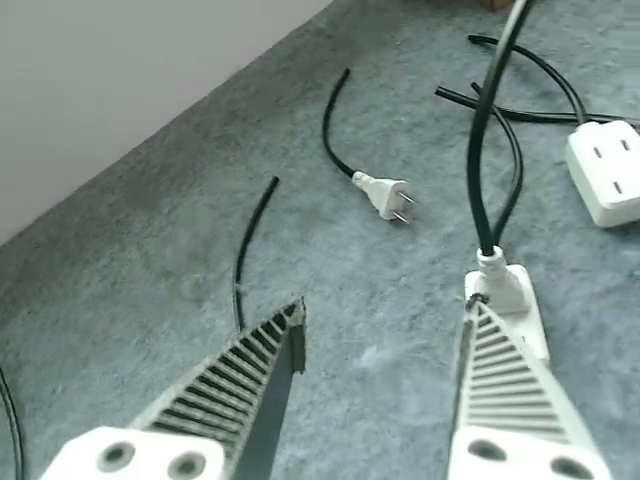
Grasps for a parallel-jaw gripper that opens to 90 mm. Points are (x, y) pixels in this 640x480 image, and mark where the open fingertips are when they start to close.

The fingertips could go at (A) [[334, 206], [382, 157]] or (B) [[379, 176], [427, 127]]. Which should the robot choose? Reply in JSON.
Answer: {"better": "A", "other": "misses"}

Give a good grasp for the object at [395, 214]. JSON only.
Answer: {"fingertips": [[353, 206], [390, 175]]}

